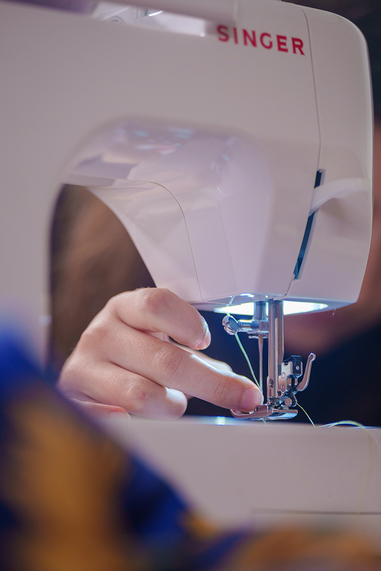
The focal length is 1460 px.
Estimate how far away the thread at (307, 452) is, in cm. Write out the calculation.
Opposite edges: (373, 328), (373, 513)
Physical size ≈ 7.7 cm
Apparent size = 513 - 328 = 185 px
Depth = focal length × physical size / apparent size = 1460 × 7.7 / 185 = 60.8 cm
